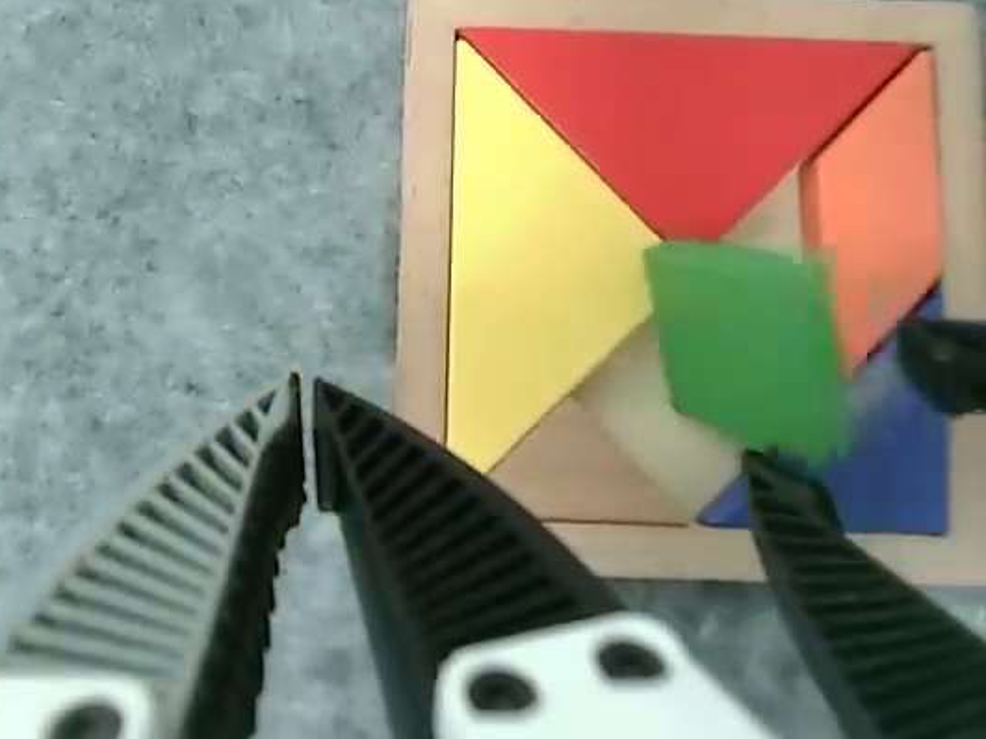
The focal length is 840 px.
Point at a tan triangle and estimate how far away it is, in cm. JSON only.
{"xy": [576, 481], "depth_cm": 16.8}
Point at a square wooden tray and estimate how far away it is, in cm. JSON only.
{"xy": [428, 182], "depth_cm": 17.3}
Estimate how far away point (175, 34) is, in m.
0.18
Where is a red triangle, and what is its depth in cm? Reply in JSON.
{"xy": [687, 108], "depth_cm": 17.4}
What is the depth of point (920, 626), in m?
0.10
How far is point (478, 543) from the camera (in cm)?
9.3
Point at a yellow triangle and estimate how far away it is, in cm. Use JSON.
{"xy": [531, 266], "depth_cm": 17.0}
